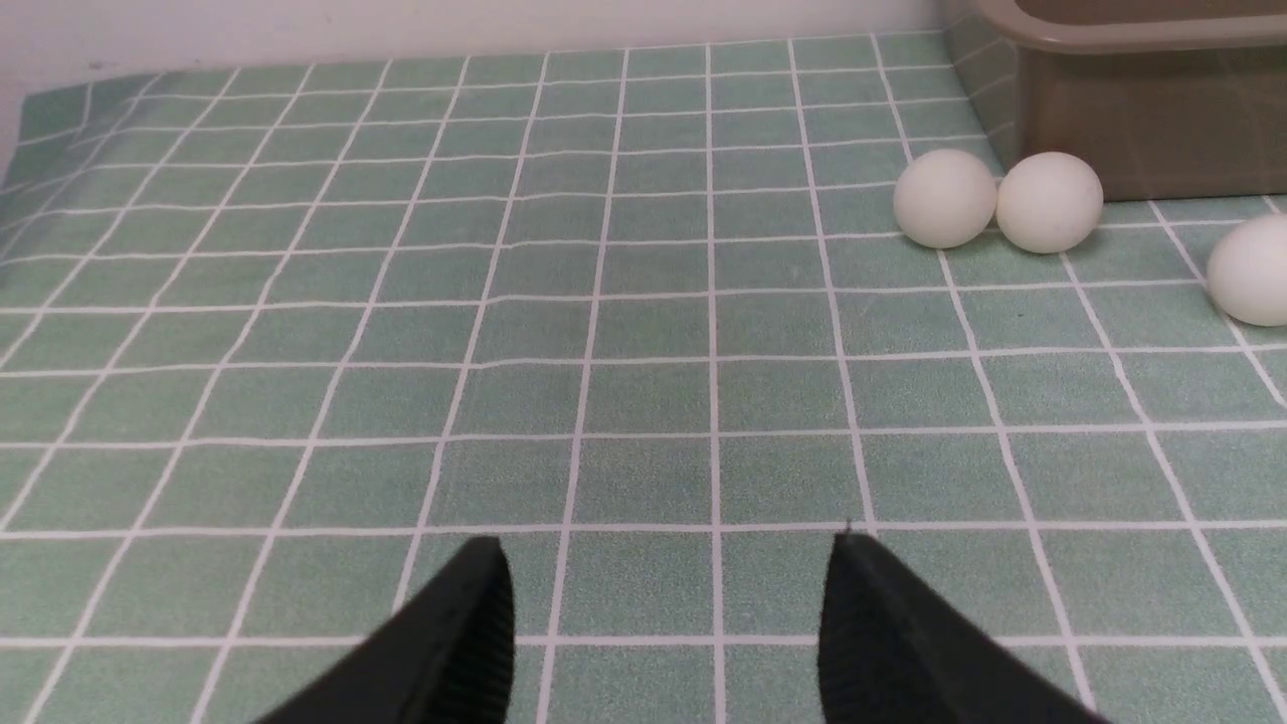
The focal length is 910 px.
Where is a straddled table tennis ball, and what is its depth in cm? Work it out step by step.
Pixel: (945, 192)
Endpoints: (894, 199), (995, 199)
Apparent size = 995 − 894 = 101 px
Physical size ≈ 3.9 cm
Depth = focal length × physical size / apparent size = 910 × 3.9 / 101 = 35.1 cm
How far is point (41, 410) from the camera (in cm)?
34.6
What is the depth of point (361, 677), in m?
0.082
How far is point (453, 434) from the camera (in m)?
0.323
